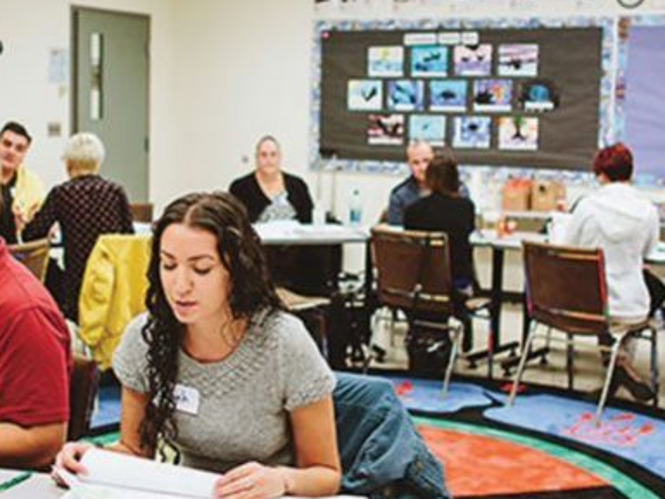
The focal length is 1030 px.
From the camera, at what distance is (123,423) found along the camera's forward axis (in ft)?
7.50

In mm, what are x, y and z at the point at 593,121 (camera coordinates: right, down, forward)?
(1942, -957, 7710)

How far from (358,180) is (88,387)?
20.3 feet

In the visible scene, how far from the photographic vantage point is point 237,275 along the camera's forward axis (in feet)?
7.15

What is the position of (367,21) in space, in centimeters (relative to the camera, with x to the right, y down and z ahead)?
(28, -188, 840)

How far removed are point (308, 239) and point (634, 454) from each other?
2.18 meters

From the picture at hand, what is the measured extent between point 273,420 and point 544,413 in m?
3.24

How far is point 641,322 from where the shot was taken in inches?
206

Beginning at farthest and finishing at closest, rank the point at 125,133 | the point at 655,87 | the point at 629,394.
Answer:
the point at 125,133
the point at 655,87
the point at 629,394

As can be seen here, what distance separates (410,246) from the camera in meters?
5.42

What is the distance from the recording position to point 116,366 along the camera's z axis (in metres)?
2.23

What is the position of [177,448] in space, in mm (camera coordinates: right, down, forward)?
(-341, 434, 2264)

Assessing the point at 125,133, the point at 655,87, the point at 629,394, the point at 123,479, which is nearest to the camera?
the point at 123,479

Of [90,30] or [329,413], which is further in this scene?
[90,30]

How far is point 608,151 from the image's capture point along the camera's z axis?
17.8ft

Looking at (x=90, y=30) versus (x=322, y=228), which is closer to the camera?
(x=322, y=228)

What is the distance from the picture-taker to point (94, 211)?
514 centimetres

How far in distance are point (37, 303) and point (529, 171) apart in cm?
607

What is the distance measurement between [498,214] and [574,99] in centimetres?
104

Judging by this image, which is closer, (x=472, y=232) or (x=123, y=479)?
(x=123, y=479)

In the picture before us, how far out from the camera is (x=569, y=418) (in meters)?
5.09

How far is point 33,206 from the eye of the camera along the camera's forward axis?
630cm

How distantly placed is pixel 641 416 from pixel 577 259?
869 millimetres
